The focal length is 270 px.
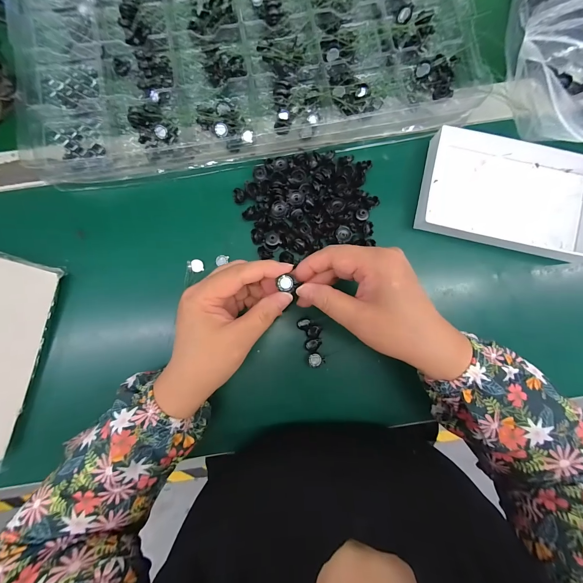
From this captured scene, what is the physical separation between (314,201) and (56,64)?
298mm

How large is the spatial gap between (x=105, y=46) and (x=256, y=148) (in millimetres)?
184

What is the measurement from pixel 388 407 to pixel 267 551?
0.170m

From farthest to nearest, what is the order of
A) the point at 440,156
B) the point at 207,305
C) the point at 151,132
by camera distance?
1. the point at 440,156
2. the point at 151,132
3. the point at 207,305

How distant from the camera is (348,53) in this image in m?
0.273

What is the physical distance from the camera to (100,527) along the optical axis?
21.1 centimetres

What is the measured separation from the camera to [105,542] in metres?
0.204

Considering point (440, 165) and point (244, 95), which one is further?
point (440, 165)

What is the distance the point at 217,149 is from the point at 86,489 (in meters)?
0.322

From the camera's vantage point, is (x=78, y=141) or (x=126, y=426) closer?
(x=126, y=426)

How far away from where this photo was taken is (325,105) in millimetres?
277

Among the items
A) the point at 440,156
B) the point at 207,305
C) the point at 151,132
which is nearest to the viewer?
the point at 207,305

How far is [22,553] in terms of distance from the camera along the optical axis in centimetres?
19.5

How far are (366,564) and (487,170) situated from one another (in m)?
0.372

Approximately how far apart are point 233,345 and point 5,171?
13.00 inches

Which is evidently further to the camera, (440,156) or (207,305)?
(440,156)

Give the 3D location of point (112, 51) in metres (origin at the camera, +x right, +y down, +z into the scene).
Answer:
(-0.184, -0.246, 0.280)

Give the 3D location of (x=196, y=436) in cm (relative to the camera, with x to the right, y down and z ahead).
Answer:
(-7.8, 11.9, 22.3)

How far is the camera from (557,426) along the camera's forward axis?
8.05 inches

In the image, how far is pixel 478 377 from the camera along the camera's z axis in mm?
191

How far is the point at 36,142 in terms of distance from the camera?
0.867 feet

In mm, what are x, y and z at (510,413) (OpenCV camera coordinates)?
(166, 93, 207)

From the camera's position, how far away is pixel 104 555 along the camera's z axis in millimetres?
193
